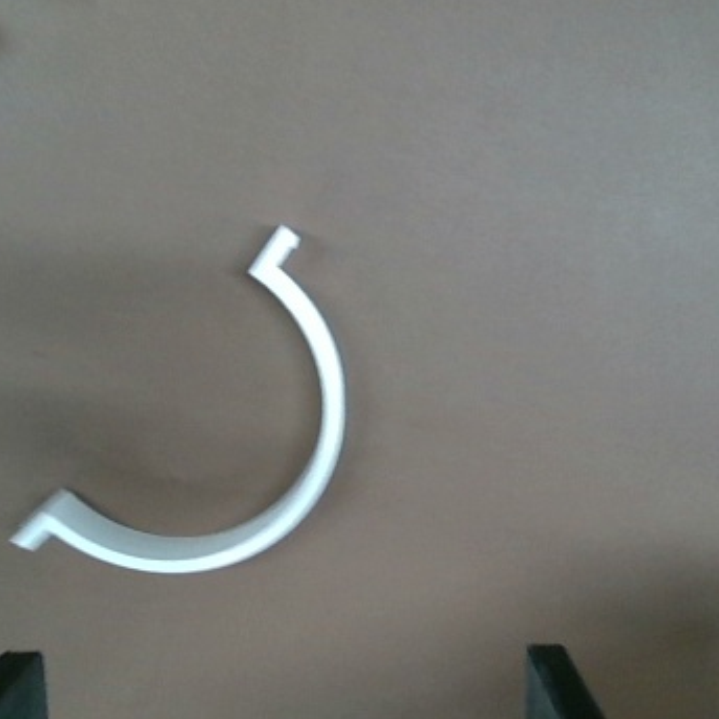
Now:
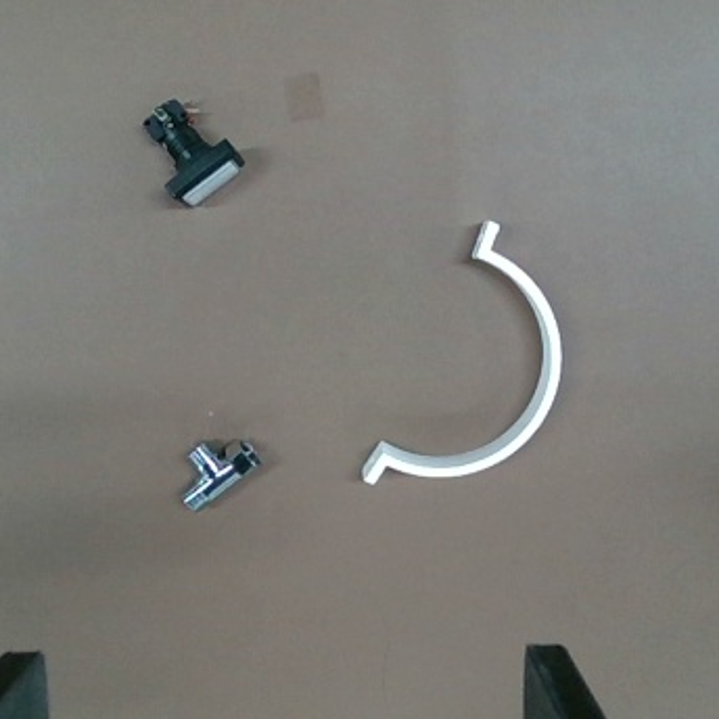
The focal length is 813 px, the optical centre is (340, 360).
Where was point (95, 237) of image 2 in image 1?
out of view
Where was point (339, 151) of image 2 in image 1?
[103, 61]
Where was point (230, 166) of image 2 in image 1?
out of view
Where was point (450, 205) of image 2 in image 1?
[243, 188]
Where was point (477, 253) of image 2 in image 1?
[256, 270]
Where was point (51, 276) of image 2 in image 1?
out of view
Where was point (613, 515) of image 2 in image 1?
[361, 674]
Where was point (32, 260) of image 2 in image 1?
out of view
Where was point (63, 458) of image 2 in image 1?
out of view
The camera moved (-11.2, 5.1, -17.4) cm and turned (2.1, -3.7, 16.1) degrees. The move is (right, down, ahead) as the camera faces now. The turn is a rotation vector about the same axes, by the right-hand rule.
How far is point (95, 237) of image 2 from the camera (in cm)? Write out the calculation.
Match in image 1: out of view, so can't triangulate
Depth ≈ 55.0 cm
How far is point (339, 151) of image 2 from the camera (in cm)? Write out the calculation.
Match in image 1: (103, 61)
Lens distortion: small
Without the rotation = (103, 61) rotated by (-2.1, 3.7, -16.1) degrees = (94, 167)
Disparity in x = 94 - 339 = -245 px
Pixels from centre = 94 - 340 = -246 px
Depth = (focal length × move right - pixels from centre × move ahead) / disparity = (813 × (-11.2) - (-246) × (-17.4)) / (-245) = (-9105.6 - 4280.4) / (-245) = -13386 / (-245) = 54.6 cm
